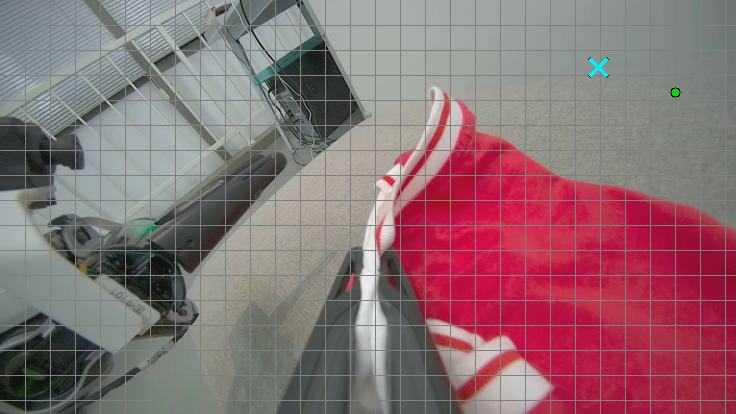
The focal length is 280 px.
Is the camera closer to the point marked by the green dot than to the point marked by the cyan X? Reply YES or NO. YES.
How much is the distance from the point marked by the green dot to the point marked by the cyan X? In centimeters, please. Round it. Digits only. 38
